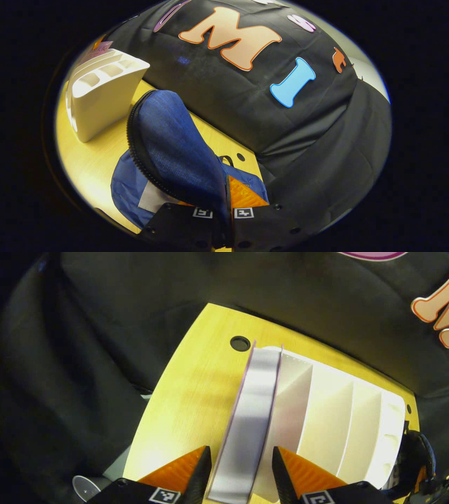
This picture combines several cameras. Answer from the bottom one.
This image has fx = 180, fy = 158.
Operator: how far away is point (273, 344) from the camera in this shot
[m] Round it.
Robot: Around 0.47 m
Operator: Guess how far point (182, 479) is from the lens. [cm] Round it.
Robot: Around 9 cm
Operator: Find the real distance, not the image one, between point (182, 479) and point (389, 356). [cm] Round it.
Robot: Around 61 cm
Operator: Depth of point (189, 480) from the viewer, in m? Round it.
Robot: Around 0.09 m
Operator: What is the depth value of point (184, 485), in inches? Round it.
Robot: Around 3 in
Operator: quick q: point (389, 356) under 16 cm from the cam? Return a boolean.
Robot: False
